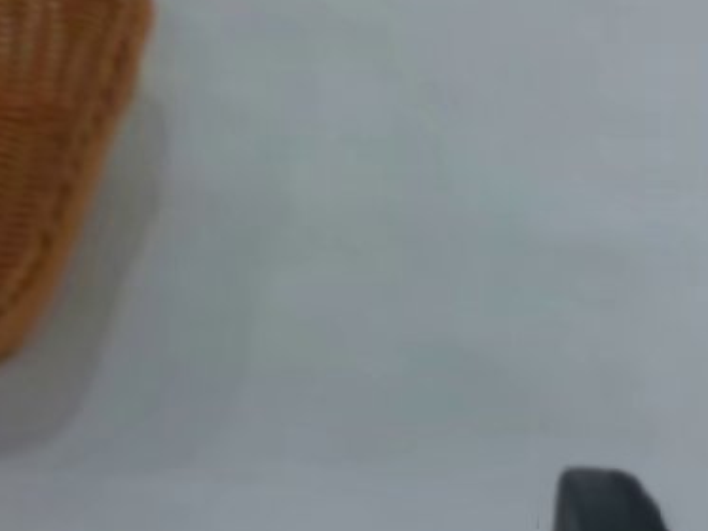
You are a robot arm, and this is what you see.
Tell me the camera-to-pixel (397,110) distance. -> It's about 22.4 inches away.
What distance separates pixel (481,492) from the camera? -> Maybe 18.5 inches.
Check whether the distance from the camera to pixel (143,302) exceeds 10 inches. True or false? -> true
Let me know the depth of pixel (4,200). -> Around 19.7 inches.
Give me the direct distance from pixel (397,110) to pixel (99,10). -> My estimate is 6.2 inches.
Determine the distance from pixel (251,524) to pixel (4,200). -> I'd say 7.0 inches.
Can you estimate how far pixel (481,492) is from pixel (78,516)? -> The distance is about 6.3 inches.
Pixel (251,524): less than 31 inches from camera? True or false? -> true
